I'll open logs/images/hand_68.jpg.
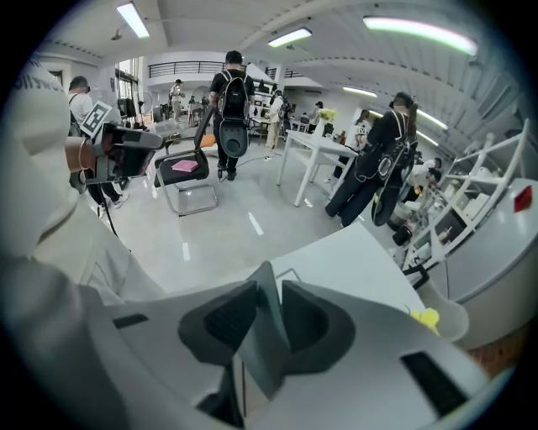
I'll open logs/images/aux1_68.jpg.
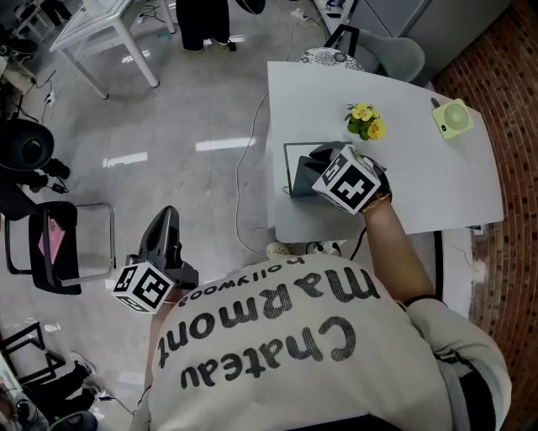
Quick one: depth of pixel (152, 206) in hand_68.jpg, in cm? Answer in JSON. {"value_cm": 118.2}
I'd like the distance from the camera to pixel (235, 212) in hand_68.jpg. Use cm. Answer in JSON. {"value_cm": 134.4}
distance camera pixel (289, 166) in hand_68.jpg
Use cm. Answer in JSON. {"value_cm": 245.7}
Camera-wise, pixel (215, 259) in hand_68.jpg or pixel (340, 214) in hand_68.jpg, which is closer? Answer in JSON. {"value": "pixel (215, 259) in hand_68.jpg"}
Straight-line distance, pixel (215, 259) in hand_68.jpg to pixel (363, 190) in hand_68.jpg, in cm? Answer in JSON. {"value_cm": 156.6}
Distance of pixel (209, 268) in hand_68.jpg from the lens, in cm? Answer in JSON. {"value_cm": 89.2}
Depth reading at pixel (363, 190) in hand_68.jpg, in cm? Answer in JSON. {"value_cm": 113.8}
